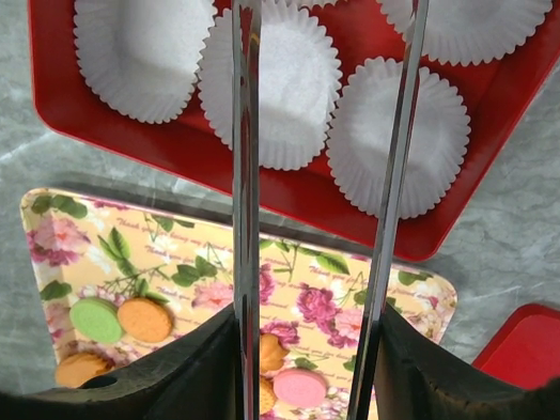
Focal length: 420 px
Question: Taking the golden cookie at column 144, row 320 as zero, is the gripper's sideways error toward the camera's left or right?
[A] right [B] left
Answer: [A]

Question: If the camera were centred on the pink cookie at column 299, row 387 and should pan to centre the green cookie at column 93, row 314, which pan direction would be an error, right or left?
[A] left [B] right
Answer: [B]

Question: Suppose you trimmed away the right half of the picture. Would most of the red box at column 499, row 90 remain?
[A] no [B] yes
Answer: [A]

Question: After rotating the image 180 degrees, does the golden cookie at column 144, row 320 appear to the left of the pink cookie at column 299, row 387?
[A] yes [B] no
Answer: [B]

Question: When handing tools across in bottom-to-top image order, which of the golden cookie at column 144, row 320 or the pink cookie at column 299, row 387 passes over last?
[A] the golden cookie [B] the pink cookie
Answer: [A]

